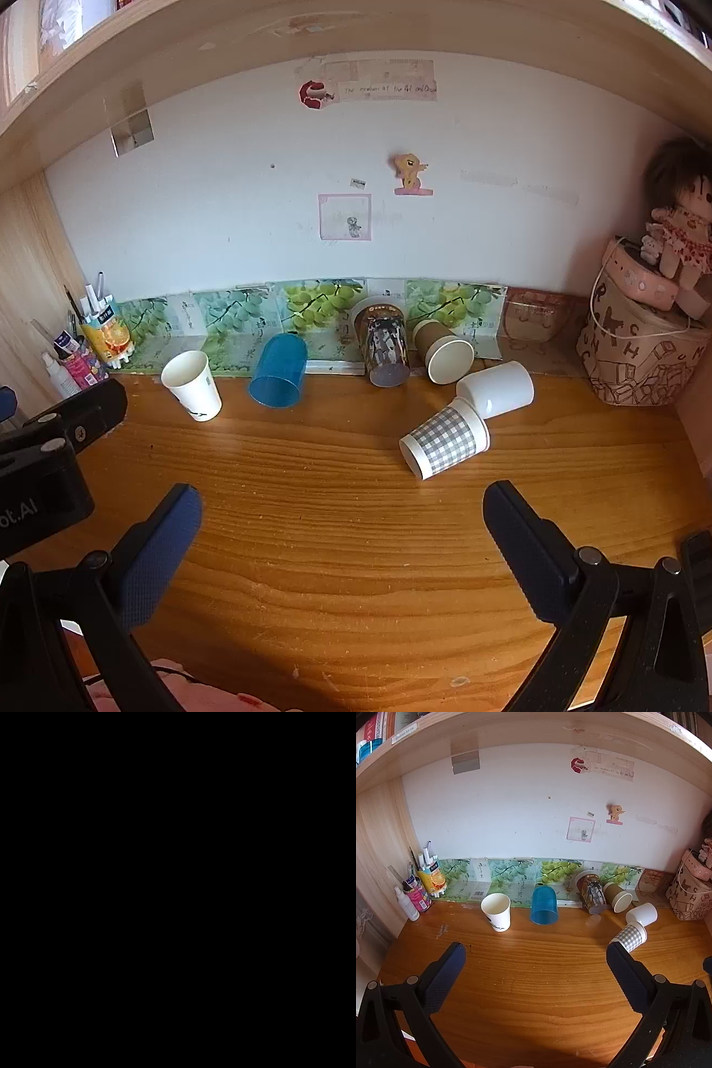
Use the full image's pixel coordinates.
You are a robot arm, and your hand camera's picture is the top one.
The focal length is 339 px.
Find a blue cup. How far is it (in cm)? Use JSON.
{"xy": [280, 372], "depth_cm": 43.9}
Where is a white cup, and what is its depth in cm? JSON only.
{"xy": [498, 389], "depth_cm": 39.2}
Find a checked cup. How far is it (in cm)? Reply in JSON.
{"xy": [444, 442], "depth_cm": 34.1}
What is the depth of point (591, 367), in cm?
44.1
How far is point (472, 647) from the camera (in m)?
0.24
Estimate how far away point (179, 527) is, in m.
0.09
